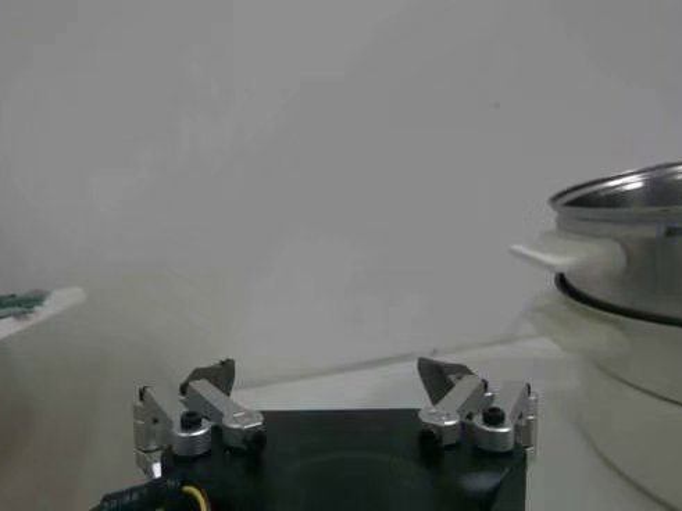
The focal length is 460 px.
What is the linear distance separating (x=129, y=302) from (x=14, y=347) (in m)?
0.21

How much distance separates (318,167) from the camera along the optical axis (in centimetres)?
62.8

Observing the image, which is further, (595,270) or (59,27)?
(59,27)

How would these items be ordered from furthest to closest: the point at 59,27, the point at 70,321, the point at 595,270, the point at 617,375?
1. the point at 70,321
2. the point at 59,27
3. the point at 617,375
4. the point at 595,270

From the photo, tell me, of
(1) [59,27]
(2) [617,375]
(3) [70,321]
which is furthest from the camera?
(3) [70,321]

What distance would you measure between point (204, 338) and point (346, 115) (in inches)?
14.94

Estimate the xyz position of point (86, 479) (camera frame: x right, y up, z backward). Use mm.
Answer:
(-417, -368, -707)

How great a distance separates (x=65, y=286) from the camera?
0.65m

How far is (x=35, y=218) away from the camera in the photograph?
63.2 cm

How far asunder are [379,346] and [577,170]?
35.9 cm

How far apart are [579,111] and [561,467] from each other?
445 millimetres

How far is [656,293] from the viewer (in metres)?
0.30

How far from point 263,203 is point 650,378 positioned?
1.553 ft

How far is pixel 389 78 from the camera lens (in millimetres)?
609

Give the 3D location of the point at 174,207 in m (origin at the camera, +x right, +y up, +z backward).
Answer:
(-0.238, 0.068, -0.634)

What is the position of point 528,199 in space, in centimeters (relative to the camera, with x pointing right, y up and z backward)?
(25.2, 7.6, -64.0)

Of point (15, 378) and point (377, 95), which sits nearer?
point (377, 95)

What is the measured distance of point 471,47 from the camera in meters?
0.60

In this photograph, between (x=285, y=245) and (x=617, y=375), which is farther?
(x=285, y=245)

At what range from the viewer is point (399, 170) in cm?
63.0

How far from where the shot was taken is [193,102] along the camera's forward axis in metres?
0.61

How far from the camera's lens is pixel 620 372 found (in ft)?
1.11

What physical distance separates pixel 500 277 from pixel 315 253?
0.26m
